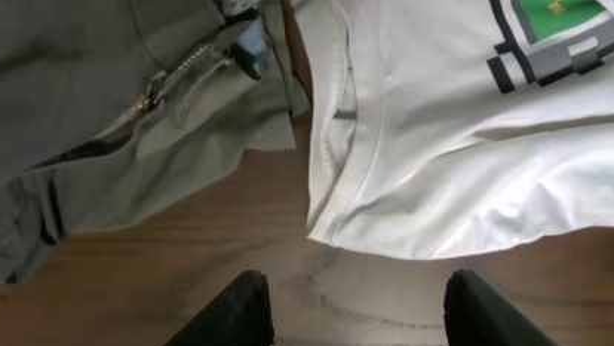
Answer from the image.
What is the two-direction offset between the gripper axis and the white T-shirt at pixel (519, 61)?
10.5 centimetres right and 3.0 centimetres down
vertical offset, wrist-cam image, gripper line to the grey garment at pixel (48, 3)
1.4 centimetres up
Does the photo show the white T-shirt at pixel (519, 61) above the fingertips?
yes
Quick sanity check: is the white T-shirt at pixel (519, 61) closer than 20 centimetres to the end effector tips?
no
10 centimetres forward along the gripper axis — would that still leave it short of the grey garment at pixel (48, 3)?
yes
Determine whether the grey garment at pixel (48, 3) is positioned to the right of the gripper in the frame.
no
